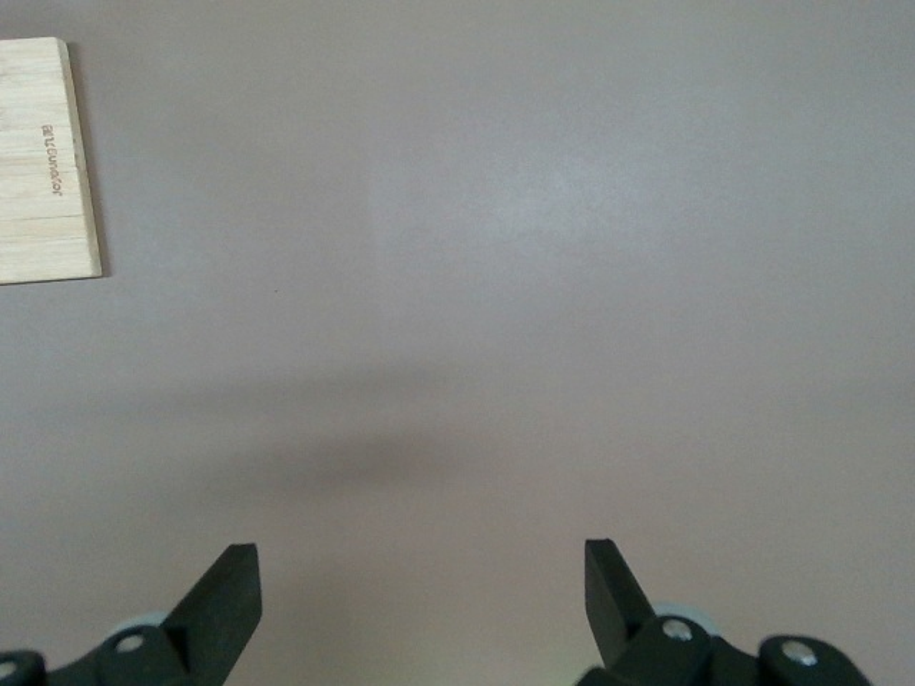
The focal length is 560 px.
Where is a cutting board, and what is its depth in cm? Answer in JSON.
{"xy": [42, 159], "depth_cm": 55.6}
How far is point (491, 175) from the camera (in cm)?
57.5
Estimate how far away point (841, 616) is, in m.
0.640
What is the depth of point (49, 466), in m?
0.620
